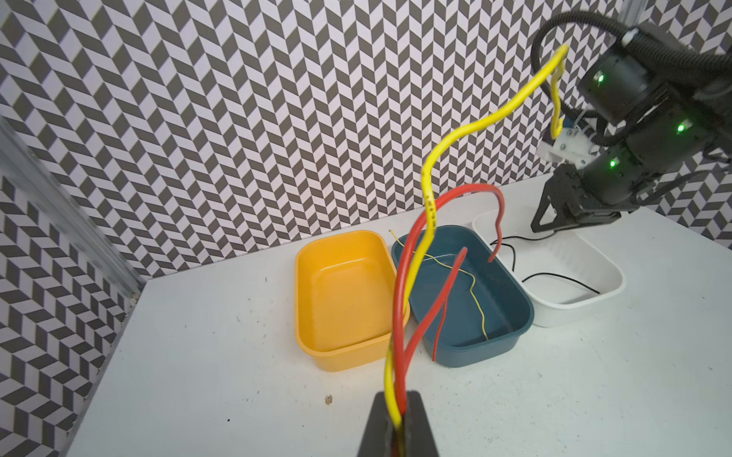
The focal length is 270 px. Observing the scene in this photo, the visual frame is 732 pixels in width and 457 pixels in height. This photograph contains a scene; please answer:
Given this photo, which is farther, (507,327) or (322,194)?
(322,194)

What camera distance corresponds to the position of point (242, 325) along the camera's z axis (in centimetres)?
50.7

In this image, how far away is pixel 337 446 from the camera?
1.069 ft

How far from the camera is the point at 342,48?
53.6cm

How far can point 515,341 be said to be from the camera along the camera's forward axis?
35.1cm

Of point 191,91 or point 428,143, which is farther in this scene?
point 428,143

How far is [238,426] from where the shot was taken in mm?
366

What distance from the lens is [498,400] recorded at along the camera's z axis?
33.3 cm

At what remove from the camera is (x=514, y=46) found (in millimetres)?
603

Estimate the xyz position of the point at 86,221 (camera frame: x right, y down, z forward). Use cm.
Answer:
(-52.6, -0.8, 56.9)

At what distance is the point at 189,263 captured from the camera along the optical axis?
2.188ft

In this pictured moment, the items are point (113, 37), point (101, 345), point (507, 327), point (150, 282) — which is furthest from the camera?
point (150, 282)

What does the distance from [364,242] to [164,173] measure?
406mm

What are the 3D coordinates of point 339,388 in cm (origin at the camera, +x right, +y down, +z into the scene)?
(-3.7, 22.0, 38.4)

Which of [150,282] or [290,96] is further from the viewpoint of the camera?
[150,282]

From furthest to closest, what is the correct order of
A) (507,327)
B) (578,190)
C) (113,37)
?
(113,37), (507,327), (578,190)

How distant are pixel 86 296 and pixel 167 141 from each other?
1.007ft

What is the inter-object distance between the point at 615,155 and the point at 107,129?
2.461 ft

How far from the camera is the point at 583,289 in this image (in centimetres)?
44.5

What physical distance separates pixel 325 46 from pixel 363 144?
182 mm

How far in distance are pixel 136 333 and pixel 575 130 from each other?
78.1cm

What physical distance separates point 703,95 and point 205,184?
710 millimetres

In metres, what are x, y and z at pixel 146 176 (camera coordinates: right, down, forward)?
(-0.413, -0.088, 0.566)
